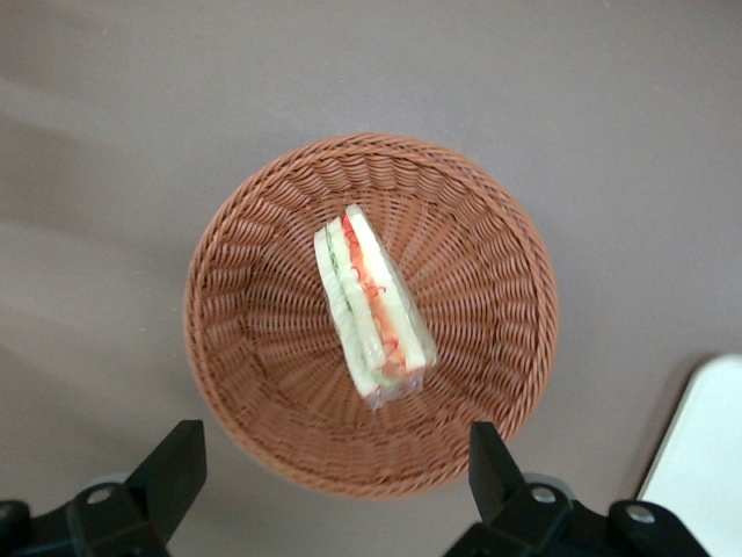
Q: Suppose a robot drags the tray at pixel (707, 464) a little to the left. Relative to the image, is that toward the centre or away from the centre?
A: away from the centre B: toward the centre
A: B
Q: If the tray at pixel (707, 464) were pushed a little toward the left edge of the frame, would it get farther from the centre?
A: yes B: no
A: B
